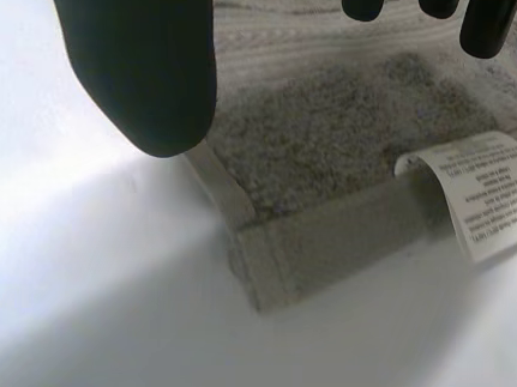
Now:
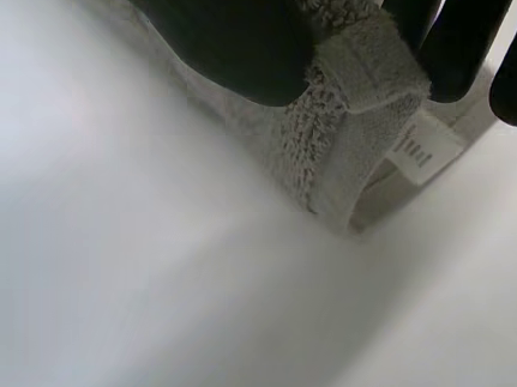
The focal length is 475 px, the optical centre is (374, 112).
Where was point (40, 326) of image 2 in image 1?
out of view
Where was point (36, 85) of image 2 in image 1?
out of view
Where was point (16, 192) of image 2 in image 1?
out of view
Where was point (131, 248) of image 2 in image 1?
out of view
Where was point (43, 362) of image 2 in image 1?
out of view
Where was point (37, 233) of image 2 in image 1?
out of view
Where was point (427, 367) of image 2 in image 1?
out of view
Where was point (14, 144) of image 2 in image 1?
out of view
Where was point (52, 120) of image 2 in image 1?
out of view
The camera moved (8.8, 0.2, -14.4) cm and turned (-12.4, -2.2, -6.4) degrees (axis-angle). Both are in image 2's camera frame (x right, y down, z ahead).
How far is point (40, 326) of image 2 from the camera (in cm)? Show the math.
Same point in image 1: out of view, so can't triangulate
Depth by eye ≈ 20.8 cm
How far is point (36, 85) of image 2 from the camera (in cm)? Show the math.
Same point in image 1: out of view, so can't triangulate
Depth by eye ≈ 24.9 cm
